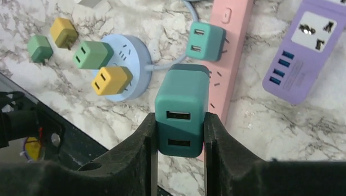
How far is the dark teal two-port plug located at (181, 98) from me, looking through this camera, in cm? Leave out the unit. 12.2
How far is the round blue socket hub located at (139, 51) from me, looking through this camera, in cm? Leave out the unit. 37.7
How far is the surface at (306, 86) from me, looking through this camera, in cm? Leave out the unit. 24.7
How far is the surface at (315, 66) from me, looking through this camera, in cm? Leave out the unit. 24.0
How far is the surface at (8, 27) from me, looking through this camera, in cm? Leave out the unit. 62.4
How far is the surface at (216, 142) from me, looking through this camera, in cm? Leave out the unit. 9.6
